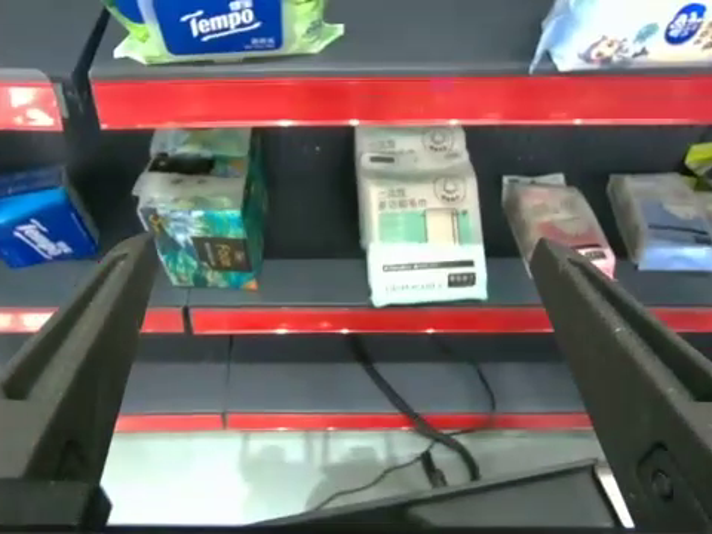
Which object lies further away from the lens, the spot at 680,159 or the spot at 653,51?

Depth comparison of the spot at 680,159 and the spot at 653,51: the farther is the spot at 680,159.

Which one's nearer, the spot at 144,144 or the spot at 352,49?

When the spot at 144,144 and the spot at 352,49 are compared by distance to the camera, the closer is the spot at 352,49.

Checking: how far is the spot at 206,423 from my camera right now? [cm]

In this image, the depth of the spot at 206,423 is roughly 92.1 cm.

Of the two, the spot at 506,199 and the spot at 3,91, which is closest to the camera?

In this photo, of the spot at 506,199 and the spot at 3,91, the one closer to the camera is the spot at 3,91.

